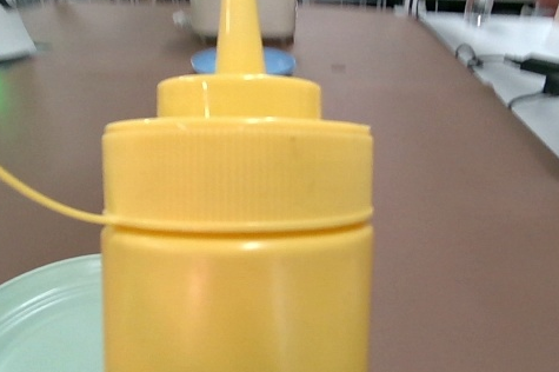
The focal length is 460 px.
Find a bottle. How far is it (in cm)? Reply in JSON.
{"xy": [237, 257], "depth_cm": 7.9}
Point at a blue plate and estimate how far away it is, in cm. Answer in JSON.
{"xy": [279, 62], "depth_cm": 87.1}
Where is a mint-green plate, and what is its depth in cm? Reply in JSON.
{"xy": [25, 345], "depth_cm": 32.1}
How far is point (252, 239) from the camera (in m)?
0.080
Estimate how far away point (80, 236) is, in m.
0.441
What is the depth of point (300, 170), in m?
0.082
